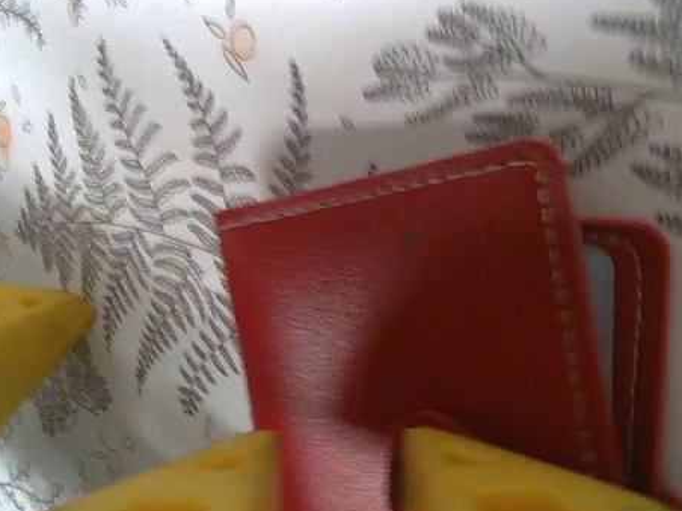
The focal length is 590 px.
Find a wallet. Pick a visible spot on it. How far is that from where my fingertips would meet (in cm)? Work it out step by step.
Where the fingertips would meet: at (343, 455), depth ≈ 9.3 cm
Wallet: at (403, 299), depth ≈ 9.0 cm
Ahead = object depth - fingertip depth = 9.0 - 9.3 = -0.3 cm
Right of the fingertips ≈ 0.9 cm
Down from the fingertips ≈ -2.5 cm
Distance = √(ahead² + right² + down²) = √((-0.3)² + 0.9² + (-2.5)²) = 2.7 cm
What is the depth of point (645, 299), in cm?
8.6
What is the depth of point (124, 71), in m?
0.158
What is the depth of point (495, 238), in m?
0.081
